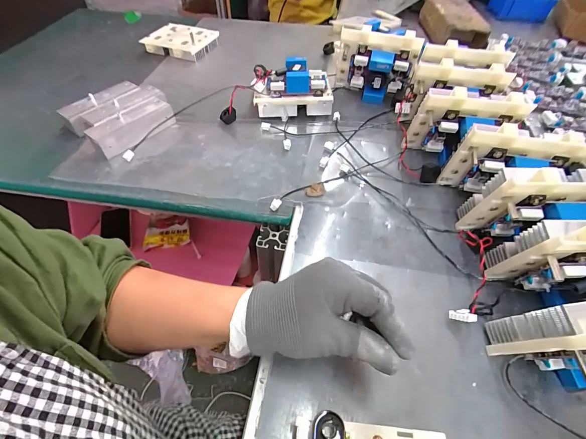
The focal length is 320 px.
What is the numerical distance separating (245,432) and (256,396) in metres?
0.03

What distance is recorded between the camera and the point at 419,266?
1.188 feet

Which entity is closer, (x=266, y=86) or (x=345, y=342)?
(x=345, y=342)

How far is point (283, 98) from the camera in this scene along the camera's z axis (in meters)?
0.52

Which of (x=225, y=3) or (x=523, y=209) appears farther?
(x=225, y=3)

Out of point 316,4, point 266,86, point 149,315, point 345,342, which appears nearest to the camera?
point 345,342

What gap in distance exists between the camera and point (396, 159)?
476mm

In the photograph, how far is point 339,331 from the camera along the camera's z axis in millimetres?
233

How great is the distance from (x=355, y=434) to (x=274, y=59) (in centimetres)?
79.8

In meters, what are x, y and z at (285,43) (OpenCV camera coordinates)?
(-0.019, -0.425, 0.770)

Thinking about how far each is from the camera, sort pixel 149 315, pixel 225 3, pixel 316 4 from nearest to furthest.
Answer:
pixel 149 315, pixel 316 4, pixel 225 3

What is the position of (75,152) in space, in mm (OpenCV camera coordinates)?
(-328, -102, 480)

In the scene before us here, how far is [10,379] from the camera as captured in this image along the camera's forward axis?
16.3 cm

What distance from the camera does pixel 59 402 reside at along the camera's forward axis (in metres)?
0.18

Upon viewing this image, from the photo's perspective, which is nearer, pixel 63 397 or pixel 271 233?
pixel 63 397

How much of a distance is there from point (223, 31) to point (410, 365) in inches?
33.29

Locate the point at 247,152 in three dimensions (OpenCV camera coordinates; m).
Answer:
(-0.069, -0.101, 0.482)

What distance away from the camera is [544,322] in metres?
0.25

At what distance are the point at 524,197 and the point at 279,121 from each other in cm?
36.6

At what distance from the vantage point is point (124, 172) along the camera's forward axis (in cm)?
46.6

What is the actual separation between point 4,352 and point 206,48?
709 mm

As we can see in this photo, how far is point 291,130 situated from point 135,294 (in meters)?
0.35

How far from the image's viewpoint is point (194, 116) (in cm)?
55.2
